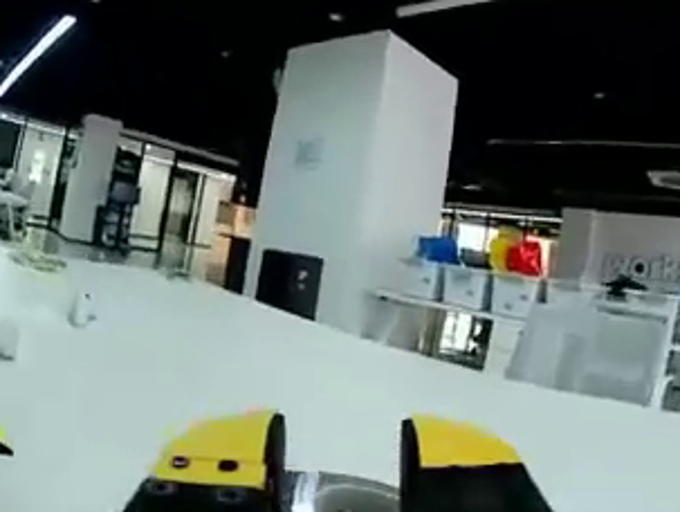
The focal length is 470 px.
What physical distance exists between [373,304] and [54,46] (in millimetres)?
4375

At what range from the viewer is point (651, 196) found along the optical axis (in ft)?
18.635

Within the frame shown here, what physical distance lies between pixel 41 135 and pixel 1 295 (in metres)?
6.265

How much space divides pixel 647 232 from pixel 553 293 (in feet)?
20.958

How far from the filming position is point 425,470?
8.8 centimetres

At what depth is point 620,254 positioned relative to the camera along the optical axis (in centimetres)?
722.5

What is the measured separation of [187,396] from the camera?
66.5 centimetres

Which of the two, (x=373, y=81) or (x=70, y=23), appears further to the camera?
(x=70, y=23)

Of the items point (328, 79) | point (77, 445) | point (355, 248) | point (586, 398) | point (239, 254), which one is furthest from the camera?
point (239, 254)

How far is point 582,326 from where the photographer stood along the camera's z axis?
1.318 metres

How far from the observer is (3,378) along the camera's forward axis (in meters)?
0.503

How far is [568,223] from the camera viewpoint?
25.898 feet

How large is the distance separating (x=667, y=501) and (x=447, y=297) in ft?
7.396

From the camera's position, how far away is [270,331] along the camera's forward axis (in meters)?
1.263

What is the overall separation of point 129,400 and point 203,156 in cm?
494.8

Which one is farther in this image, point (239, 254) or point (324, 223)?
point (239, 254)

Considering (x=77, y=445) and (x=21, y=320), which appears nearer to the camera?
(x=77, y=445)

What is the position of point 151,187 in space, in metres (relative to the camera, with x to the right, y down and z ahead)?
(-2.426, -0.831, 5.710)

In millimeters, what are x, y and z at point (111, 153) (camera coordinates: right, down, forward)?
(-3120, -1309, 5797)

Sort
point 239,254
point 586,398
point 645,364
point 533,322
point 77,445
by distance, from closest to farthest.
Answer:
1. point 77,445
2. point 586,398
3. point 645,364
4. point 533,322
5. point 239,254

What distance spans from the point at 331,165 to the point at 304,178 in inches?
9.74

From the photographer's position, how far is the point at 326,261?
309.7cm

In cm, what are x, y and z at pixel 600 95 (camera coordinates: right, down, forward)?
(232.7, -135.5, 357.3)
